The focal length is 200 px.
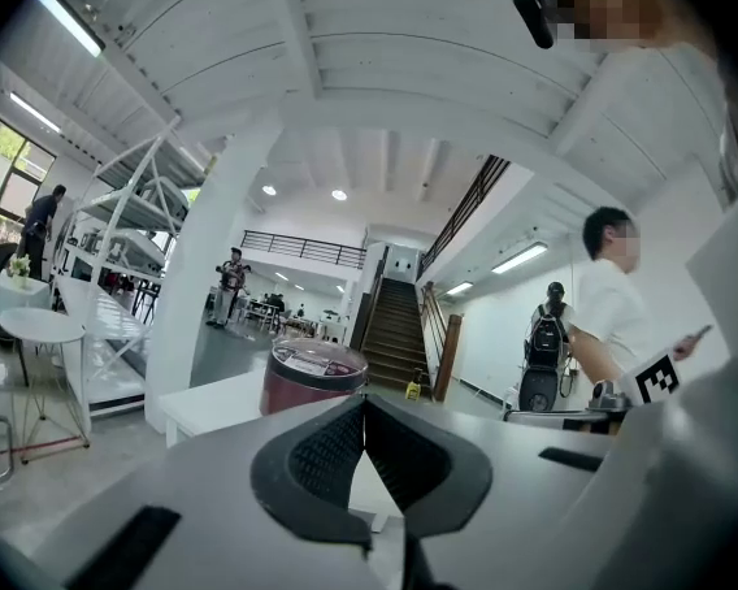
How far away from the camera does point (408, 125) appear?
1.281 metres

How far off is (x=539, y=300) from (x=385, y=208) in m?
6.439

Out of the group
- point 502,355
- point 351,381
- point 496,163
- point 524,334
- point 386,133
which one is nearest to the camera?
point 351,381

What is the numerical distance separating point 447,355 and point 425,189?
237.56 inches

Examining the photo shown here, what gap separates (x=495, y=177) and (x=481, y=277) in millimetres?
2697

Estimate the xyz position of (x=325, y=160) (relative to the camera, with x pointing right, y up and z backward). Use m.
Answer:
(-1.491, 4.743, -6.032)

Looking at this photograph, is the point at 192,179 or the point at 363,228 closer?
the point at 192,179

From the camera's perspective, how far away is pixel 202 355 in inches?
78.66

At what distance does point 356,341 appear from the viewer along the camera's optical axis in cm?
287.6

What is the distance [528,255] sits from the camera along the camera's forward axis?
230.9cm

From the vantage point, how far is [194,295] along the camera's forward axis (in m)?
1.077

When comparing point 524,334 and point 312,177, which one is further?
point 312,177

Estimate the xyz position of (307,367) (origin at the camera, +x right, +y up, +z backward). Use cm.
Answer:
(-13.4, -15.8, -40.1)

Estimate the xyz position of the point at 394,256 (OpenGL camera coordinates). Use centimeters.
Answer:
(101.1, 152.7, -770.8)

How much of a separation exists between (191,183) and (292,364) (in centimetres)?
191.2

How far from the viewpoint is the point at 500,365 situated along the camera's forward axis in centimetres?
315.1

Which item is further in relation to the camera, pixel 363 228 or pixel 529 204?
pixel 363 228

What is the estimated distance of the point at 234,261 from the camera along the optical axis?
3.556 meters

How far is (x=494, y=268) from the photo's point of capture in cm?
314.8

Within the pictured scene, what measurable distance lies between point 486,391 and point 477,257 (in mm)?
2616

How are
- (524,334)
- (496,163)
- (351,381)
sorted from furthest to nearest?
1. (524,334)
2. (496,163)
3. (351,381)

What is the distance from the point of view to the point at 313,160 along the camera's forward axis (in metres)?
5.984

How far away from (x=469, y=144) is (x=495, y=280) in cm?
354.2
